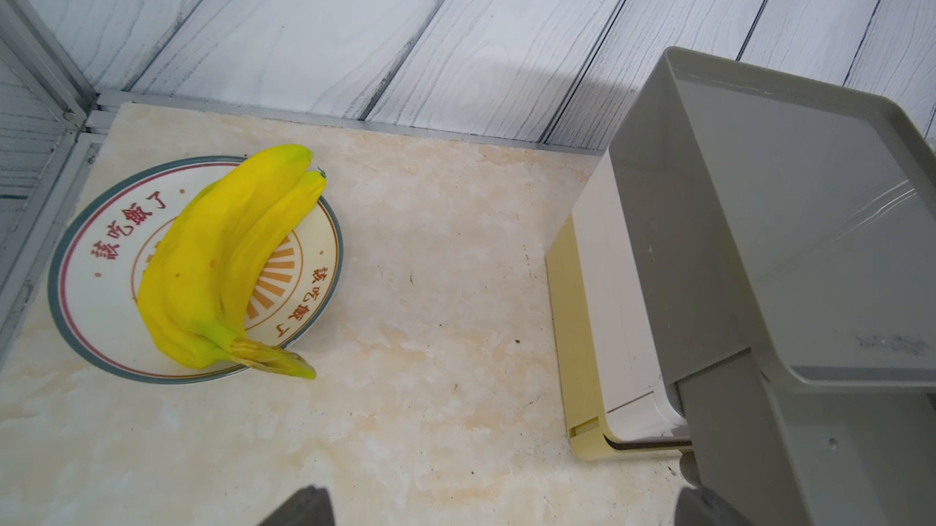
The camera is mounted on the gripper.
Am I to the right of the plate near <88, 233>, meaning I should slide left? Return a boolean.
True
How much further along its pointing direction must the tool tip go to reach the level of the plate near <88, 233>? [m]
0.217 meters.
